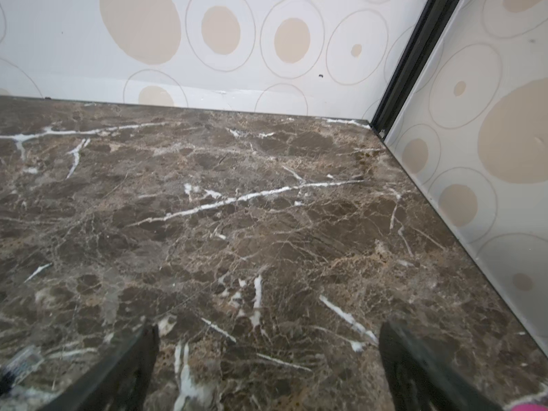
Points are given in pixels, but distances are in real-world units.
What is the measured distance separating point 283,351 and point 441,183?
34.5 centimetres

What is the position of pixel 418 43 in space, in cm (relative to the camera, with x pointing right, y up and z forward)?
(22.9, 24.0, 36.7)

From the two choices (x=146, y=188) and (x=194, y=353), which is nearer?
(x=194, y=353)

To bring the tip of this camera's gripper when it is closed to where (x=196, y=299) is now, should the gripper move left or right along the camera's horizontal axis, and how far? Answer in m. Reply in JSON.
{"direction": "left", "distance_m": 0.059}

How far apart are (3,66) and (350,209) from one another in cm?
53.4

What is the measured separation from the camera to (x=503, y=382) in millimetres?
176

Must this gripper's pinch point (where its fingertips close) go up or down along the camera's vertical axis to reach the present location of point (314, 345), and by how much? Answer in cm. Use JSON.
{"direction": "down", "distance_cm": 4.8}

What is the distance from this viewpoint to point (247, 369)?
0.157 m

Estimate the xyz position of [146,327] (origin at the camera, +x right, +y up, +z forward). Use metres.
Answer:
(-0.091, -0.082, 0.164)

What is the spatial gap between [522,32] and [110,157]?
0.496m

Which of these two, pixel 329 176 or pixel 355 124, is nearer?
pixel 329 176

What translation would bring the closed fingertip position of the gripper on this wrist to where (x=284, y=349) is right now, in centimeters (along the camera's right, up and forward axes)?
(1.0, -4.8, 7.3)

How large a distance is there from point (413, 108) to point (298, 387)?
0.445m

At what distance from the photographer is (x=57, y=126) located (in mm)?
292

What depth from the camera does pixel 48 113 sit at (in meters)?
0.306

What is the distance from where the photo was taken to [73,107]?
0.324m

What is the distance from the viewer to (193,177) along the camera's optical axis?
267 millimetres

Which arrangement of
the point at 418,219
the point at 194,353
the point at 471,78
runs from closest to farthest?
the point at 194,353, the point at 418,219, the point at 471,78

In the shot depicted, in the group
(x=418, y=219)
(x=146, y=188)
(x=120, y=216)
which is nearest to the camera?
(x=120, y=216)

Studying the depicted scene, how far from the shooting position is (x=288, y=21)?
0.348m

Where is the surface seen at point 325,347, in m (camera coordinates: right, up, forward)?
(0.038, -0.099, 0.173)

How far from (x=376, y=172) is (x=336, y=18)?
0.759 ft

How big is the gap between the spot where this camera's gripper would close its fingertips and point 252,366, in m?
0.084

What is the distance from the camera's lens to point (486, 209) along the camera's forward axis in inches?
11.86

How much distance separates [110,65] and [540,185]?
58.1 cm

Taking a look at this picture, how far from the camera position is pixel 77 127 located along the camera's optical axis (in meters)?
0.295

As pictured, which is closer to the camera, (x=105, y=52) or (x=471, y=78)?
(x=471, y=78)
